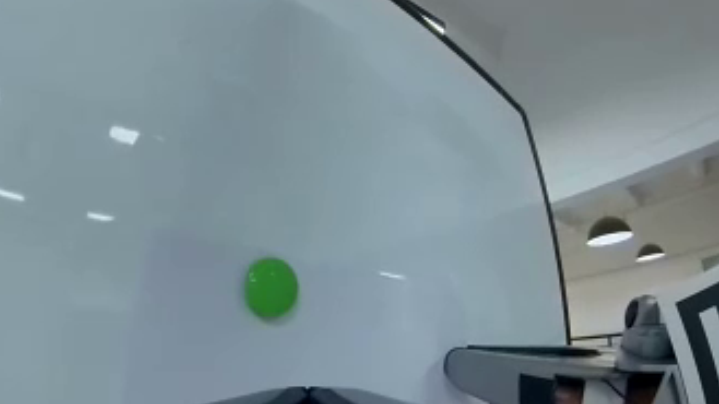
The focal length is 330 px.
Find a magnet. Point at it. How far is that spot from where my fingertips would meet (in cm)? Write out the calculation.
Where the fingertips would meet: pixel (342, 375), depth ≈ 11.0 cm
Magnet: pixel (269, 287), depth ≈ 16.5 cm
Ahead = object depth − fingertip depth = 16.5 − 11.0 = 5.5 cm
Right of the fingertips ≈ -3.3 cm
Down from the fingertips ≈ -2.1 cm
Distance = √(ahead² + right² + down²) = √(5.5² + (-3.3)² + (-2.1)²) = 6.7 cm
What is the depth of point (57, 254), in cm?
11.4
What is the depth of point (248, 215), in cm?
17.1
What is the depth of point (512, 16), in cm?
218.7
